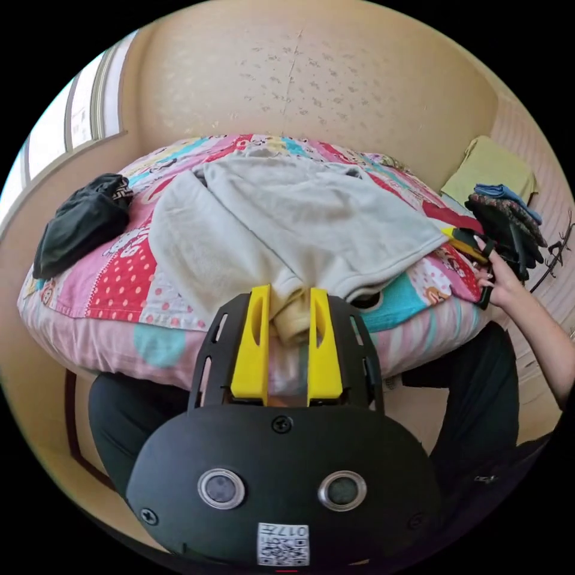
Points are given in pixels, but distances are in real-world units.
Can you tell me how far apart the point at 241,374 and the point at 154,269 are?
0.615ft

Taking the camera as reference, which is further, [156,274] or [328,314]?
[156,274]

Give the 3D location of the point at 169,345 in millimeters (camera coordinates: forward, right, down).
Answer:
(139, -120, 51)

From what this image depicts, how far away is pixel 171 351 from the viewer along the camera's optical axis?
0.453 ft

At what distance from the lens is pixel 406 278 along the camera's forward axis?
0.206 meters

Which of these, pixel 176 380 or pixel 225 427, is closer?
pixel 225 427

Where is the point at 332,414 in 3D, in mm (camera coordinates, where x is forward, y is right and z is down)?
(48, 14, 41)

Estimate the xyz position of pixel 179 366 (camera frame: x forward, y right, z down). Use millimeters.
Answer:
(138, -110, 73)

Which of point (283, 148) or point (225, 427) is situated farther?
point (283, 148)

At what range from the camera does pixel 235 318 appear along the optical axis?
0.093 m

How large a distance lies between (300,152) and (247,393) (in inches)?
42.39

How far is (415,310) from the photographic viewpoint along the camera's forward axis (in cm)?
18.3

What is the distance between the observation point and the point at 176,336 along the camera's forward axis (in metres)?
0.141

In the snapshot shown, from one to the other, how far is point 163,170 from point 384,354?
850mm

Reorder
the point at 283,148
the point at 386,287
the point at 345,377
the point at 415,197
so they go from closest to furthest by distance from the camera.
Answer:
the point at 345,377, the point at 386,287, the point at 415,197, the point at 283,148

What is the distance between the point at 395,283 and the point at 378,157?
5.028 feet

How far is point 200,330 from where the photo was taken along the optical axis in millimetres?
144

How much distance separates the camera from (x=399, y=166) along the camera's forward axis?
1.058 meters

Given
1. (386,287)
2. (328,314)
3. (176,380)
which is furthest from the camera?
(386,287)

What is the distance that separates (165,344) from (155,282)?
73 mm

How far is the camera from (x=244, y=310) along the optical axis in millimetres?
99

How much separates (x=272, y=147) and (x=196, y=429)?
110.1 cm

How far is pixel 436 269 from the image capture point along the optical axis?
0.737 feet
